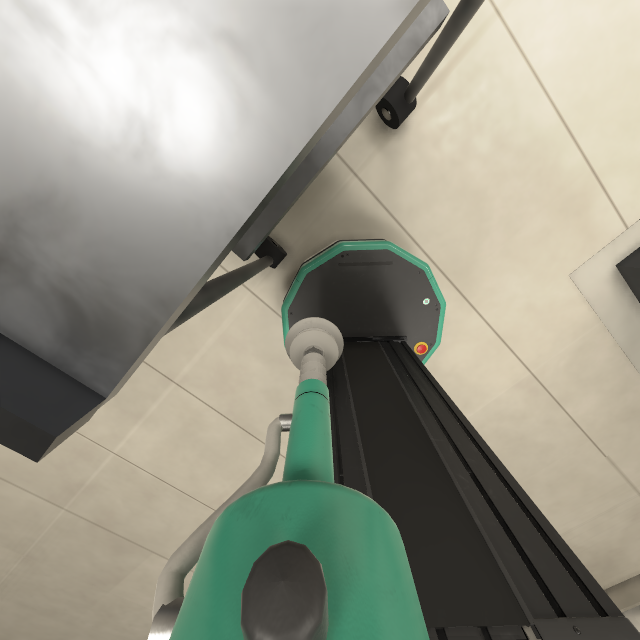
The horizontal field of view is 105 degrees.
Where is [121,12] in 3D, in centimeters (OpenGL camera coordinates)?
(-9.8, 15.2, -12.2)

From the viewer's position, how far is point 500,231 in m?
0.96

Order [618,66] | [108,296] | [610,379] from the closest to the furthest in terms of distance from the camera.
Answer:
[108,296] < [618,66] < [610,379]

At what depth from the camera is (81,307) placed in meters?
0.17

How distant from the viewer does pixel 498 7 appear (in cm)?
74.8

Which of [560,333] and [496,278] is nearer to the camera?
[496,278]

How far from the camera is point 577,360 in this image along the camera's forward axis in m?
1.15

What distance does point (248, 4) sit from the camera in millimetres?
122

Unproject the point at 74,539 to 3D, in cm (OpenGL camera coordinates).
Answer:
(-154.5, -138.1, -155.4)

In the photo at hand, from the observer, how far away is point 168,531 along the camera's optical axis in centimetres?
153.4

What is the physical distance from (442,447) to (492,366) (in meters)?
0.96

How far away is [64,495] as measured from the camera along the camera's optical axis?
1.42 meters

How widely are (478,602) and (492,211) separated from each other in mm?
1098

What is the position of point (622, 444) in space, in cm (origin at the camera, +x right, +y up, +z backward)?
(162.0, -66.7, -132.2)

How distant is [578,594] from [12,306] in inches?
21.76

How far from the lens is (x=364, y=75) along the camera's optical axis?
13.7 centimetres

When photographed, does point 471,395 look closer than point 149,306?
No

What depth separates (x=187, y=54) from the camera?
0.419ft

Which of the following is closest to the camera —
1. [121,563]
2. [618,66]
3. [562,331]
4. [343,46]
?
[343,46]

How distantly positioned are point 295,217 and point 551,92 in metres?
0.94

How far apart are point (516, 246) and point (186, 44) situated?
1.21 metres

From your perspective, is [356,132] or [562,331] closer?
[356,132]

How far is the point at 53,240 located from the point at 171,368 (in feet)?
3.80
